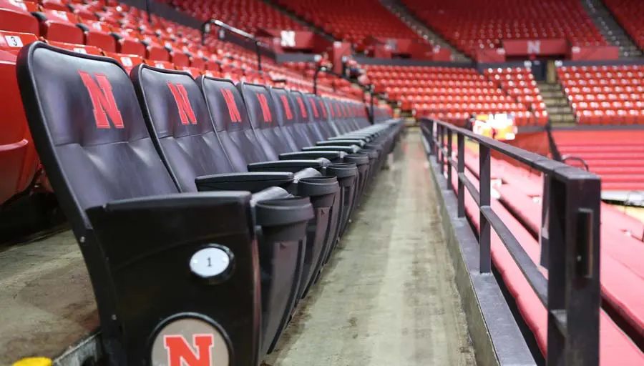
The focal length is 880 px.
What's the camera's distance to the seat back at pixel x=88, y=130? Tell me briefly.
Looks like 183 centimetres.

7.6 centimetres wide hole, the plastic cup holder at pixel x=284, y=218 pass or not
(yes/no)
No.

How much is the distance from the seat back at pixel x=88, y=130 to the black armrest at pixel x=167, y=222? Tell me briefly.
Around 33 centimetres.

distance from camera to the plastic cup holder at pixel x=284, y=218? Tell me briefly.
About 168 centimetres from the camera.

